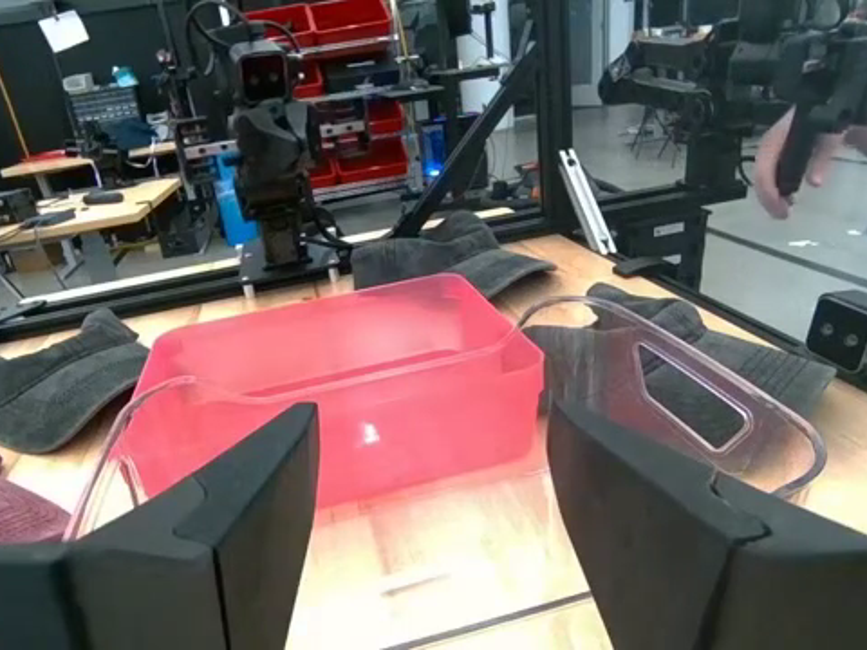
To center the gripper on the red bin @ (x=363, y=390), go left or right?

Left

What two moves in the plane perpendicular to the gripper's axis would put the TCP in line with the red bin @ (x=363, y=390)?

0.023 m to the left; 0.091 m down

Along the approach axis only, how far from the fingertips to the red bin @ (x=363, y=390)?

0.206 m

